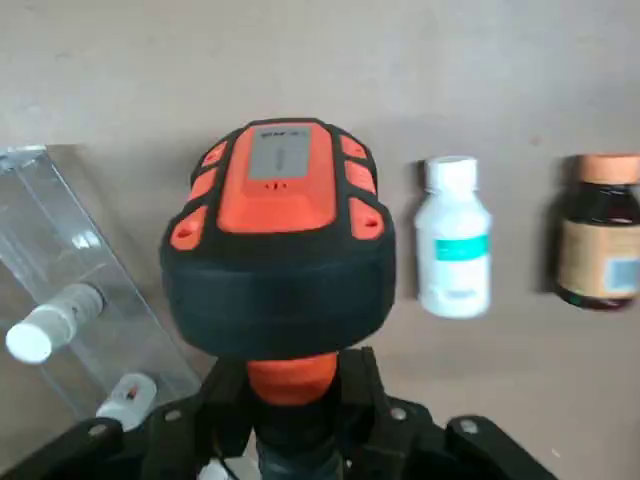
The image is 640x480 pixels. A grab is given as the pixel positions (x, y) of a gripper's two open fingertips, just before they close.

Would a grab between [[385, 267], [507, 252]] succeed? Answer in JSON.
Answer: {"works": true}

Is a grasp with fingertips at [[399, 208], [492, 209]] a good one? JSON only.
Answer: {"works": true}

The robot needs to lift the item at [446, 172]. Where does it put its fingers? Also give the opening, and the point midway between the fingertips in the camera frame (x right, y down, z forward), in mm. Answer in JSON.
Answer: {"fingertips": [[398, 242], [492, 226]], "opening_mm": 62, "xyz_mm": [80, -6, 254]}

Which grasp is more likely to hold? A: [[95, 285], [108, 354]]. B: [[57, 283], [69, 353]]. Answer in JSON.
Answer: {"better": "B", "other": "slips"}

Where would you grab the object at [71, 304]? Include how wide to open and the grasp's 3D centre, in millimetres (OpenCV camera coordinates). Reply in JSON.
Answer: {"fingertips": [[31, 291], [89, 345]], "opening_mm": 50, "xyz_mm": [-174, 50, 255]}

